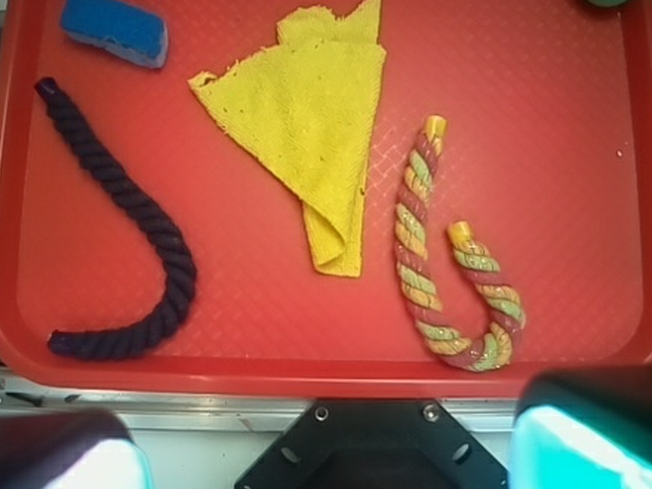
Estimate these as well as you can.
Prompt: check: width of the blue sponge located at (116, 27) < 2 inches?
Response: Yes

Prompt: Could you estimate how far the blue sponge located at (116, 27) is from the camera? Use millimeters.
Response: The blue sponge located at (116, 27) sits about 281 millimeters away.

